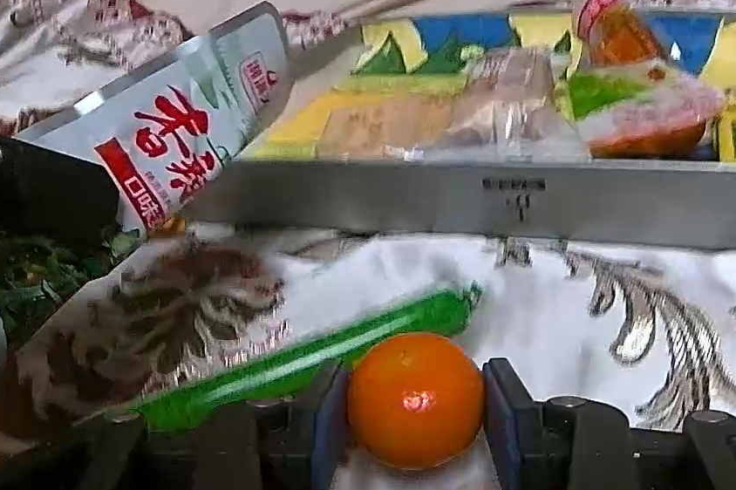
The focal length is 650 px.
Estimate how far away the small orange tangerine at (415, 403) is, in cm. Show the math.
Real size ~ 2.9 cm
Opposite edges: (415, 333), (415, 468)
Apparent size = 468 - 333 = 135 px
Distance from the camera = focal length * real size / apparent size = 650 * 2.9 / 135 = 14.0 cm
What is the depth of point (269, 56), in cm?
21.8
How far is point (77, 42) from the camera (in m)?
0.473
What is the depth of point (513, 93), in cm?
25.7
